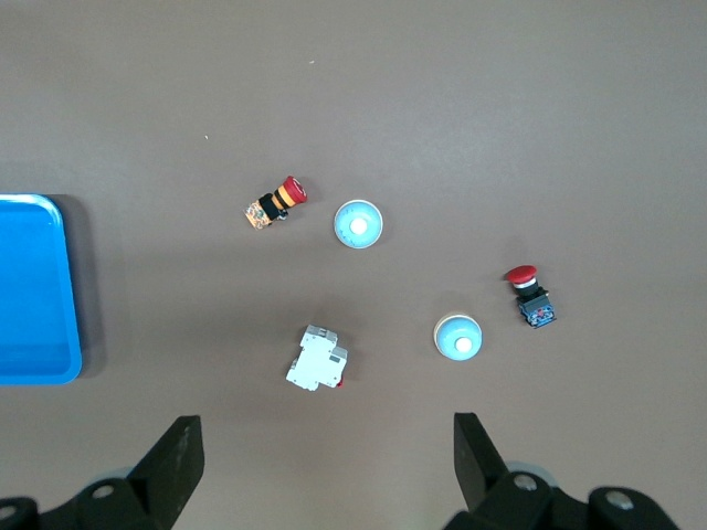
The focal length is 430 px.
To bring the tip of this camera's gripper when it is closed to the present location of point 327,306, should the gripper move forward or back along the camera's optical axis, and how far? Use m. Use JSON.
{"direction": "forward", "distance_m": 0.429}

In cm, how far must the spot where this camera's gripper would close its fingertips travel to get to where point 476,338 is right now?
43.2

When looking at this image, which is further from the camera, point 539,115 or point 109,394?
point 109,394

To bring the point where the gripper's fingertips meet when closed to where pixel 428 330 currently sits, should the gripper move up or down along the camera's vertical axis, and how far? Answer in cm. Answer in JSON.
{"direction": "down", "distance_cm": 2.9}

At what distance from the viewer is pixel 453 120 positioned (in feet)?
1.783

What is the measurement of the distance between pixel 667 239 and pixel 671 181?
75 mm

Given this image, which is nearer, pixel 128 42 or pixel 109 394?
pixel 128 42

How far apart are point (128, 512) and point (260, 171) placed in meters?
0.509

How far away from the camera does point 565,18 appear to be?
1.698 feet

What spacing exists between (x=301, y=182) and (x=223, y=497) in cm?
49.1

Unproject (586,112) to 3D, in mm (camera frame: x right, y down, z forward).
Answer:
(291, -196, 536)

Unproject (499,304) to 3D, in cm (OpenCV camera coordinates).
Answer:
(19.7, 5.1, 58.5)

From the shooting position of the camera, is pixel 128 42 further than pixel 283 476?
No

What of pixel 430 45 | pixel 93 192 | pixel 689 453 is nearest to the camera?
pixel 430 45

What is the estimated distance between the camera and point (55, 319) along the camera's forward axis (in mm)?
603

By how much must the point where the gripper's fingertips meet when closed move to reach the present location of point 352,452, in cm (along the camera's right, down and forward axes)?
(0.6, 21.5, 46.7)

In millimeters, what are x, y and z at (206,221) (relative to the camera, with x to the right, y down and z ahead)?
(-203, -61, 577)

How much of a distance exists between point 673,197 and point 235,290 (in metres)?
0.594

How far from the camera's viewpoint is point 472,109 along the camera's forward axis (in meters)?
0.540

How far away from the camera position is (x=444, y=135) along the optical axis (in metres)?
0.547

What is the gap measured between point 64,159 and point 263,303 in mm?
328

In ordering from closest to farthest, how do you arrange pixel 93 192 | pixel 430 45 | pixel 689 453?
pixel 430 45 → pixel 93 192 → pixel 689 453

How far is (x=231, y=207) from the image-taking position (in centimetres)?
57.2

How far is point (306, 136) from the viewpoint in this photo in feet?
1.815

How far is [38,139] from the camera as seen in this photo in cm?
56.4

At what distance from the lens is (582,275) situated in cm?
57.3

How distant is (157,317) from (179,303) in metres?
0.040
